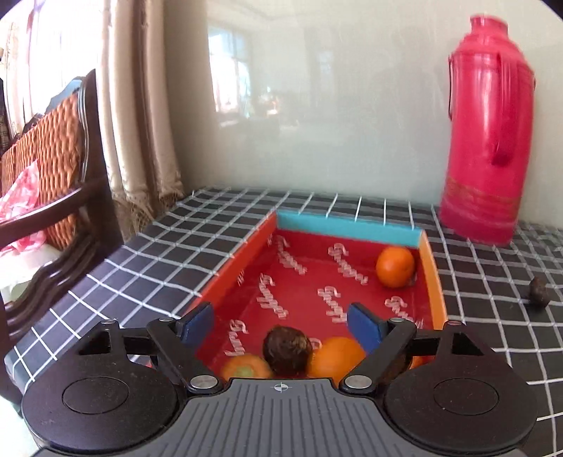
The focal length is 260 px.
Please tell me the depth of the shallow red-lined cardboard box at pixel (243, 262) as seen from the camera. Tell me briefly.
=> 227 millimetres from the camera.
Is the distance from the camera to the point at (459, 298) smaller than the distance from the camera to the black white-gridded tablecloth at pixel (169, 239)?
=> yes
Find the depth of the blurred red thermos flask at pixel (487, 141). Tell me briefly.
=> Around 244 millimetres.
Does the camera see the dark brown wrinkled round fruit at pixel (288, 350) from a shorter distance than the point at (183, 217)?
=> yes
